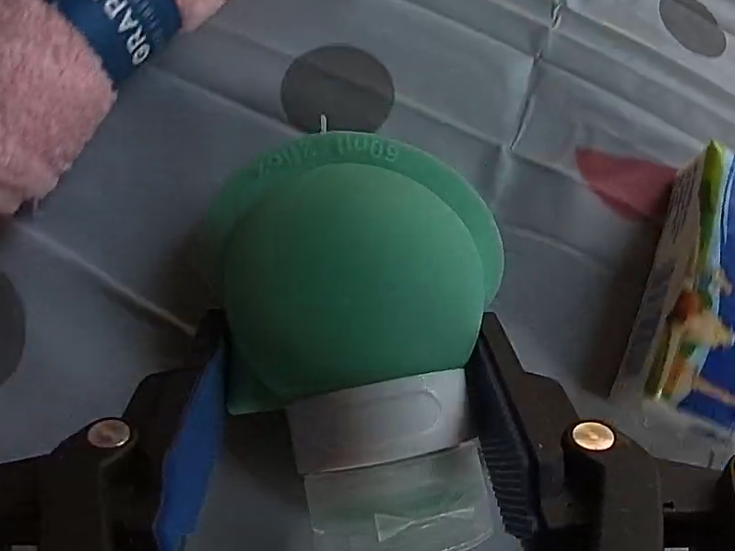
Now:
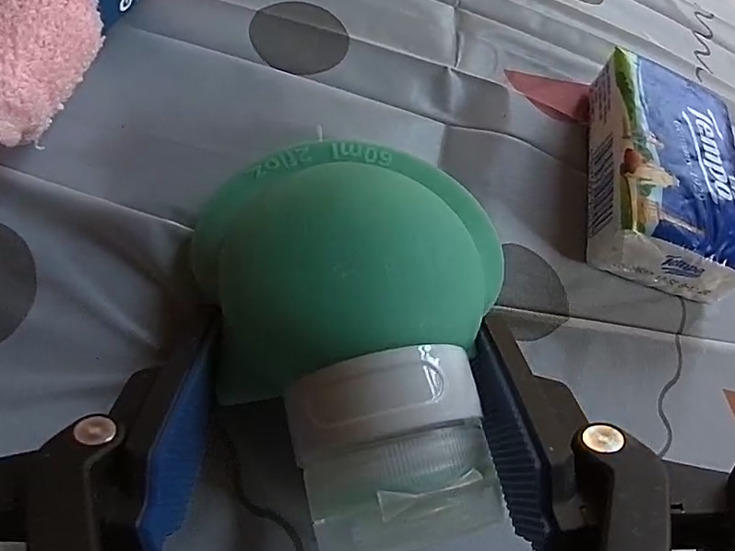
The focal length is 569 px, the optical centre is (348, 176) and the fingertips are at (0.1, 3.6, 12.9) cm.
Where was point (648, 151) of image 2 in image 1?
[709, 296]
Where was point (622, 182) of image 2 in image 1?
[664, 333]
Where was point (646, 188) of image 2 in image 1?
[689, 347]
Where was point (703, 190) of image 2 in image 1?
out of view
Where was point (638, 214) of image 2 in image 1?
[669, 378]
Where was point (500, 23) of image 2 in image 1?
[587, 82]
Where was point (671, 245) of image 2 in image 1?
[698, 417]
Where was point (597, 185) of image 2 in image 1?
[645, 317]
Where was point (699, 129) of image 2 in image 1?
out of view
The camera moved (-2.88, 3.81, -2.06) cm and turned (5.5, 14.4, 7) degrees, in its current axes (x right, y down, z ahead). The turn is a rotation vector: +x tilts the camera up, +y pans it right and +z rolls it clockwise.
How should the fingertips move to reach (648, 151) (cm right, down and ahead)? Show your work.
Same point in image 1: (709, 296)
Lens distortion: too large to triangulate
Depth by eye: about 14.9 cm
Right of the camera: about 8.7 cm
Down from the camera: about -0.7 cm
From the fingertips = (right, down, depth) - fingertips = (8.7, -0.7, 14.9) - (0.1, 3.6, 12.9) = (8.6, -4.3, 2.0) cm
Between the fingers? no
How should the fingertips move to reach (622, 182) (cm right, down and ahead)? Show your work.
Same point in image 1: (664, 333)
Lens distortion: noticeable, but triangulation still works here
With the camera's turn undone = (664, 333) rotated by (-5.5, -14.4, -7) degrees = (521, 345)
Parallax in y = 345 - 182 = 163 px
Pixels from centre = 345 - 176 = 169 px
Depth = (focal length * move down - pixels from centre * move ahead) / parallax = (569 * 3.81 - 169 * (-2.06)) / 163 = (2167.89 - (-348.14)) / 163 = 2516.03 / 163 = 15.4 cm
Right of the camera: about 8.0 cm
Down from the camera: about 0.2 cm
From the fingertips = (right, down, depth) - fingertips = (8.0, 0.2, 15.4) - (0.1, 3.6, 12.9) = (7.9, -3.4, 2.5) cm
Between the fingers? no
